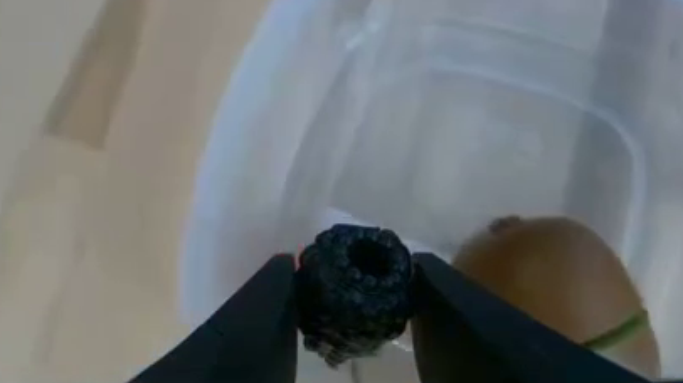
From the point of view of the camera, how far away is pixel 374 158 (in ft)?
0.681

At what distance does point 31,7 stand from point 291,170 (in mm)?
147

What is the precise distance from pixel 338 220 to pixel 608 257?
0.092m

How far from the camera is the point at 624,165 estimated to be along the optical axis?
7.73 inches

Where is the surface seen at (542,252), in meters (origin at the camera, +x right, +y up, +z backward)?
(0.053, -0.016, -0.148)

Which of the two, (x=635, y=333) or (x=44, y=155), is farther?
(x=44, y=155)

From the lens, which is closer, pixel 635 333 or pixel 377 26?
pixel 635 333

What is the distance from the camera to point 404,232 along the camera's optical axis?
202 mm

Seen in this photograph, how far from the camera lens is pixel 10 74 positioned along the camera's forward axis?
23.4 centimetres

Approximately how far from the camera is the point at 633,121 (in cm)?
19.8

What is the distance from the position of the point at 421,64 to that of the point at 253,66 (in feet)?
0.220

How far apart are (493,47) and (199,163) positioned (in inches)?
4.81

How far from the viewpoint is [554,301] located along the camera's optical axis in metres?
0.142

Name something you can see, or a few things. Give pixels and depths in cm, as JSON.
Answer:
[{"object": "kiwi", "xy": [550, 276], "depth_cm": 14.4}, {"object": "small black berry", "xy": [352, 281], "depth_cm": 9.6}, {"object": "tub", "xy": [466, 81], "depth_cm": 20.8}]

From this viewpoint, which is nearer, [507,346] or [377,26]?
[507,346]

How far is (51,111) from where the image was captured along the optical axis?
0.750 ft

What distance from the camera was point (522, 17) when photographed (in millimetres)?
209

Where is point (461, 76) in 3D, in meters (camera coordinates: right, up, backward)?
(0.045, 0.043, -0.208)
